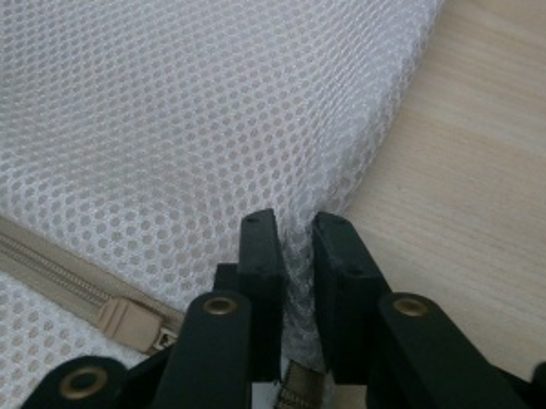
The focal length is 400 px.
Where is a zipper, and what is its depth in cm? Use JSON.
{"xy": [128, 314], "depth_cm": 9.3}
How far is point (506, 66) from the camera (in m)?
0.13
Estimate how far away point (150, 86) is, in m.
0.13
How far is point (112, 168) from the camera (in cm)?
12.1
